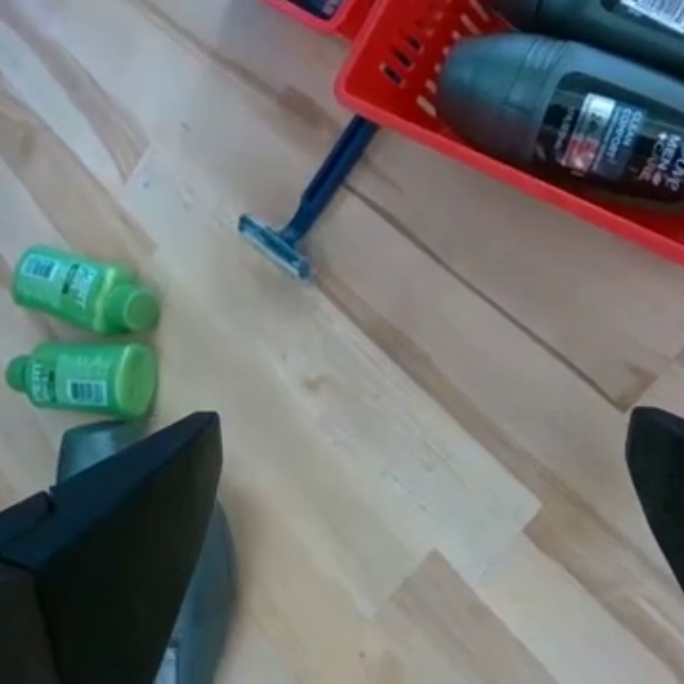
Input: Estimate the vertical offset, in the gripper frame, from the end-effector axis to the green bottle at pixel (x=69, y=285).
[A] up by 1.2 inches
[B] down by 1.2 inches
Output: B
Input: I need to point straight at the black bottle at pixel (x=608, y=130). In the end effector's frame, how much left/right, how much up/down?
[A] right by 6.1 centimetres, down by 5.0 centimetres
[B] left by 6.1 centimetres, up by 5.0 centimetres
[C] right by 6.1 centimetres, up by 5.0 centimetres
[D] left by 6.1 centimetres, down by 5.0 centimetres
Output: C
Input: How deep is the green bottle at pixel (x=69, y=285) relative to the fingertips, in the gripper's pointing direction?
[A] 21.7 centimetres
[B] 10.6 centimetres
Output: A
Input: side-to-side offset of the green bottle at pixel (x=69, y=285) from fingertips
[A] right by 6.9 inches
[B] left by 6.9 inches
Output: B
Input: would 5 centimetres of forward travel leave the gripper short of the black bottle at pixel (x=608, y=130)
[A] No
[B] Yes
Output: B
